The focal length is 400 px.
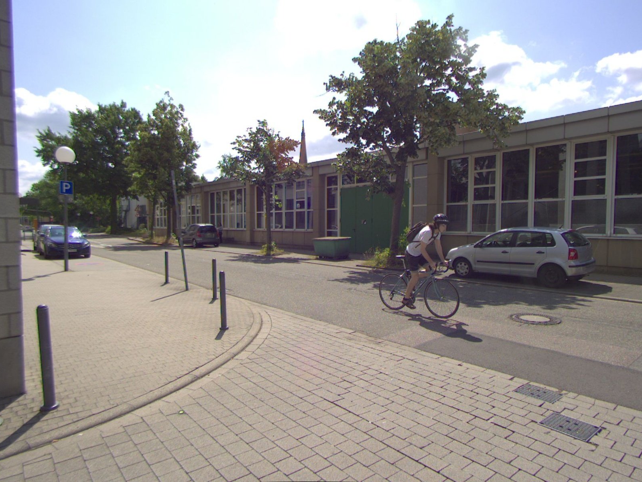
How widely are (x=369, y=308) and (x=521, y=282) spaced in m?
5.44

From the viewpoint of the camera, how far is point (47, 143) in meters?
50.3

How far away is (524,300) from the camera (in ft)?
27.1

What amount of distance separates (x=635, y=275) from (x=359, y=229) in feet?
39.1

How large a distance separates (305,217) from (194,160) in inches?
469

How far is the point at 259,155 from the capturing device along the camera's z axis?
19.4 meters

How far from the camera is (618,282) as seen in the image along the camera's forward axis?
1018 cm

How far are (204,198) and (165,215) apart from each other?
3.61 m

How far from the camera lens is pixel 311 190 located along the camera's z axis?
22.9 m

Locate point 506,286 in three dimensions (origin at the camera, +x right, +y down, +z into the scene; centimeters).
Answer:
(472, 110, 1015)

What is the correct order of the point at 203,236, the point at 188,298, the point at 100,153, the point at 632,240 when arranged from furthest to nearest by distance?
the point at 100,153
the point at 203,236
the point at 632,240
the point at 188,298

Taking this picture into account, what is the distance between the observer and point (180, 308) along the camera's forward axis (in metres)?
6.92

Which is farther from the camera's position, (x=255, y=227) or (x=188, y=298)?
(x=255, y=227)

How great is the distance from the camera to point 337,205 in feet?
72.3

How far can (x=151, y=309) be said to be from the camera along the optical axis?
688cm

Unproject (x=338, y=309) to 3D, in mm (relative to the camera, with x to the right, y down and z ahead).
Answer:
(315, 1252, 7513)

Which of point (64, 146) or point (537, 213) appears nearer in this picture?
point (537, 213)

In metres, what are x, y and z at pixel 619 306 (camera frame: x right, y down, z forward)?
(5.66, 1.19, 7.61)

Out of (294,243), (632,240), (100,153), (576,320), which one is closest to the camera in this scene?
(576,320)

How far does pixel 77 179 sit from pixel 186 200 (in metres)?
21.4

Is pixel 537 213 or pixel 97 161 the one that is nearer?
pixel 537 213

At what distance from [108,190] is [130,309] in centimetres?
5457

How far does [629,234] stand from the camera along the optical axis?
12.2 metres
